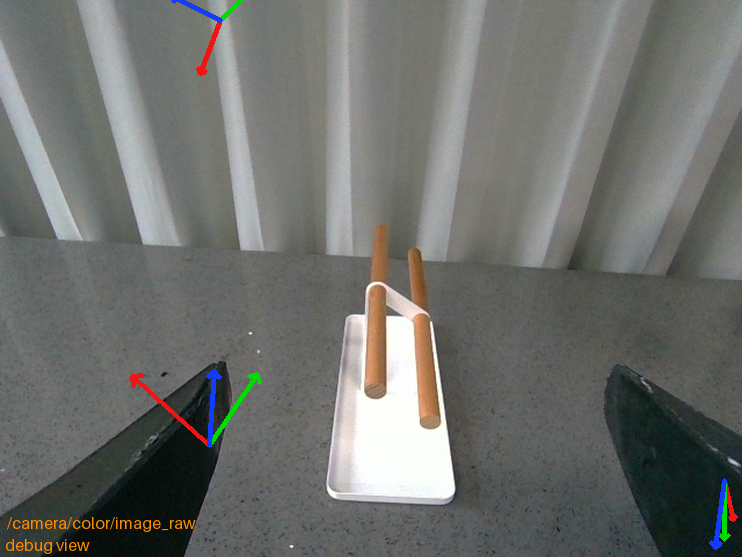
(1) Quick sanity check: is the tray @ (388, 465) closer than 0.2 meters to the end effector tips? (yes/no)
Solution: no
